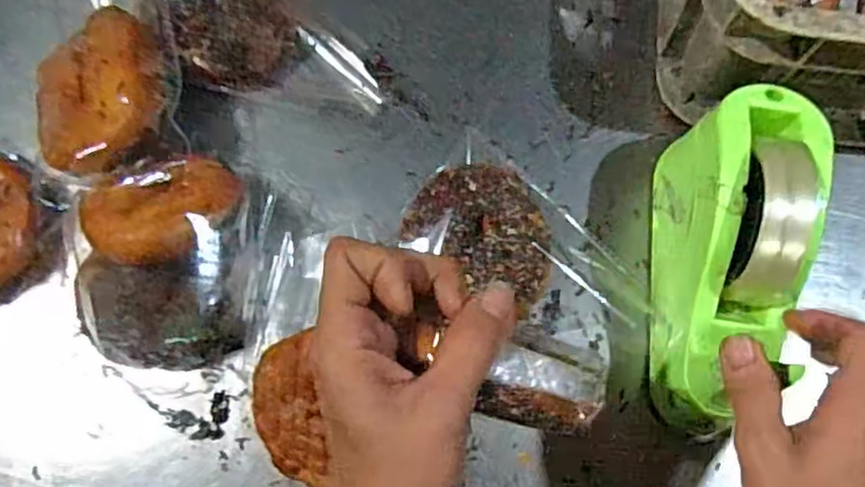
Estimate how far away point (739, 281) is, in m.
0.388
